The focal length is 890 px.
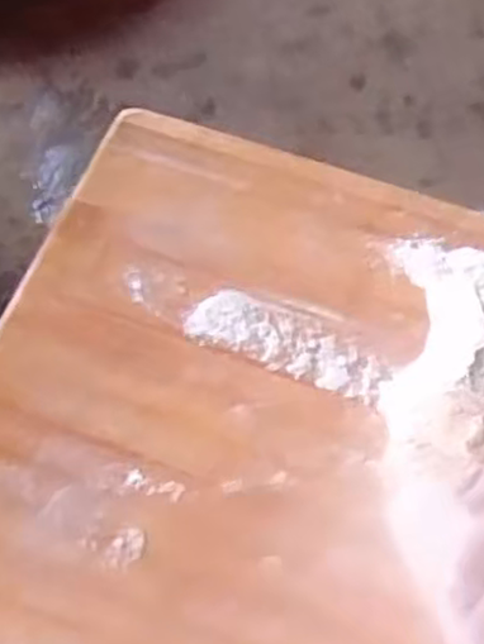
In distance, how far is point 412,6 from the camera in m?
1.400

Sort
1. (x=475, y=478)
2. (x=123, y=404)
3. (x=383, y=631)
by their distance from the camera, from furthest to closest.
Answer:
(x=123, y=404) → (x=383, y=631) → (x=475, y=478)

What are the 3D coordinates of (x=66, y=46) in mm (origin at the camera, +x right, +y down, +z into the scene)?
(-294, -461, 1447)

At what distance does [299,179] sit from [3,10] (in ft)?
3.365

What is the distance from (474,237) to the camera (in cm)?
54.1

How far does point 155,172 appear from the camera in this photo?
22.01 inches

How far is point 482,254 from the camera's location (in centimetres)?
53.4

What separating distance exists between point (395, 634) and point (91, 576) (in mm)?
150

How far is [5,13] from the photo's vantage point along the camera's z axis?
1.398 metres

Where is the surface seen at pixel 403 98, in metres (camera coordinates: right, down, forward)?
(0.236, -0.327, 1.261)

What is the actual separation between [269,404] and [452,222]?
6.51 inches

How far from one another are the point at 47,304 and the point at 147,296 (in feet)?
0.189

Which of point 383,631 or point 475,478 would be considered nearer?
point 475,478

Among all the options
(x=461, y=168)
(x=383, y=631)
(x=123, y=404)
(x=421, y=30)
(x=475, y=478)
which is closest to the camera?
(x=475, y=478)

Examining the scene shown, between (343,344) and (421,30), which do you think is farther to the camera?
(421,30)

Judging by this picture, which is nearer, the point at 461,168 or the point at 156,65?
the point at 461,168

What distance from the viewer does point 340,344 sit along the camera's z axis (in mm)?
508

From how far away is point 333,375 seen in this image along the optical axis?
0.501 m

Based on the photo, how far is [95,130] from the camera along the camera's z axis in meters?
1.320

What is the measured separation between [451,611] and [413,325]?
17.2cm

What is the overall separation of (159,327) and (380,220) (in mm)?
152

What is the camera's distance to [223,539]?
0.464 m

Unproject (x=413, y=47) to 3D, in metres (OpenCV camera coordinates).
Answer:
(0.264, -0.422, 1.320)
